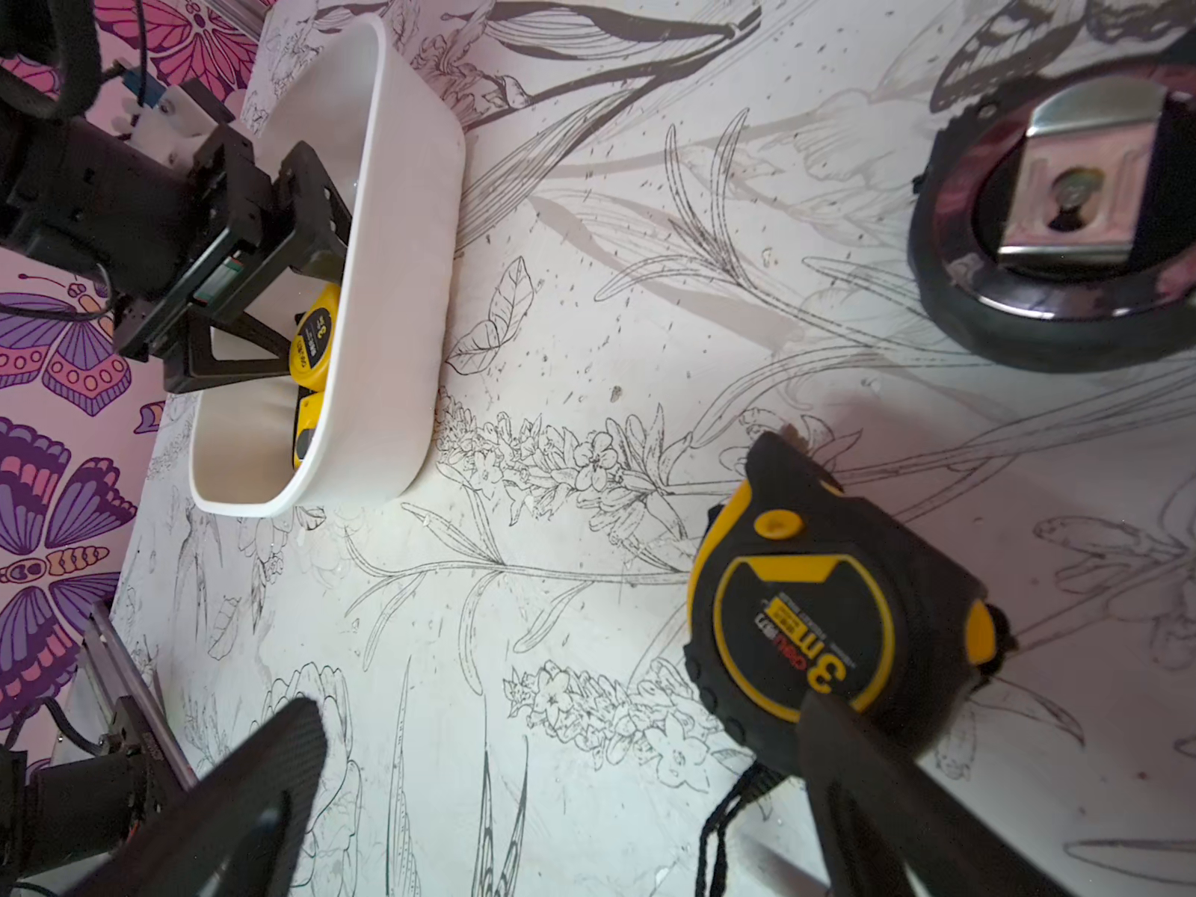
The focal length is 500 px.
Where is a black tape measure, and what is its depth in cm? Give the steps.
Pixel: (830, 605)
Edge pixels: (741, 743), (899, 523)
Size in pixels = sqrt((899 - 741)^2 + (743 - 523)^2) = 271 px
Real size ≈ 5.9 cm
Depth = focal length * real size / size in pixels = 500 * 5.9 / 271 = 10.9 cm
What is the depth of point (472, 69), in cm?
31.2
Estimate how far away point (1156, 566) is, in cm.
10.7
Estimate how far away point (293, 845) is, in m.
0.09
